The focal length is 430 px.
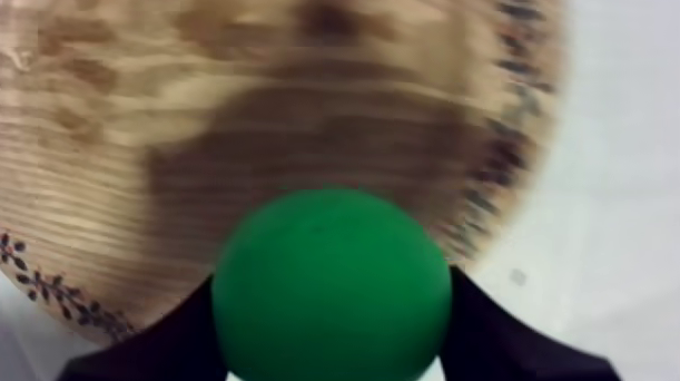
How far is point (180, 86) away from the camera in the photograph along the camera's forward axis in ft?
0.538

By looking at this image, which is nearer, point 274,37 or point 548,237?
point 274,37

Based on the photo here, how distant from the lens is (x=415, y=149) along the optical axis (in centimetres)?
18.2

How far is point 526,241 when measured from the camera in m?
0.211

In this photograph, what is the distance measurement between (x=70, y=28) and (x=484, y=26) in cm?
17.4

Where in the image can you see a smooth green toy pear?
(333, 271)

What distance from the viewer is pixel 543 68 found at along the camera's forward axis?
0.169 metres

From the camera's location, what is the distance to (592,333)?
0.250 meters

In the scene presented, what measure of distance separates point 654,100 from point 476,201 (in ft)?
0.408

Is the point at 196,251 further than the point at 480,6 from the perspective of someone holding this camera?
Yes

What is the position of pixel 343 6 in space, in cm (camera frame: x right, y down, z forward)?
(0.1, -7.2, 15.9)

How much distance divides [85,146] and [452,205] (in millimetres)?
166

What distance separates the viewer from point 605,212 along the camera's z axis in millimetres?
212

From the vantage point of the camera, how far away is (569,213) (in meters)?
0.208

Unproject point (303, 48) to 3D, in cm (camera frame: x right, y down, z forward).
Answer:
(-1.5, -5.6, 16.4)

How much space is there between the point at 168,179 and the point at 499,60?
5.90 inches

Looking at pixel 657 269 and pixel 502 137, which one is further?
pixel 657 269

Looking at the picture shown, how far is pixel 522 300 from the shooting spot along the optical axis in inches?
8.91
